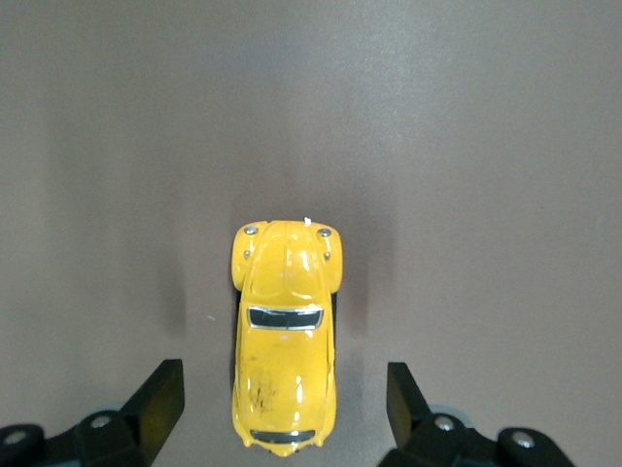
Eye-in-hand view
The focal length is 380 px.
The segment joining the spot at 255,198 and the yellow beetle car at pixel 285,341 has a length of 7 cm.
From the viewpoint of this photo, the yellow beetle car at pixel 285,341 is 14 cm away.
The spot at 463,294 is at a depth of 18 cm.
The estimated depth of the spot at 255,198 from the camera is 18 cm.
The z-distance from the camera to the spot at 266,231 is 16 cm.
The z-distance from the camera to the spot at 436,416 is 11 cm.
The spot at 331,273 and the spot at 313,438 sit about 7 cm from each other.
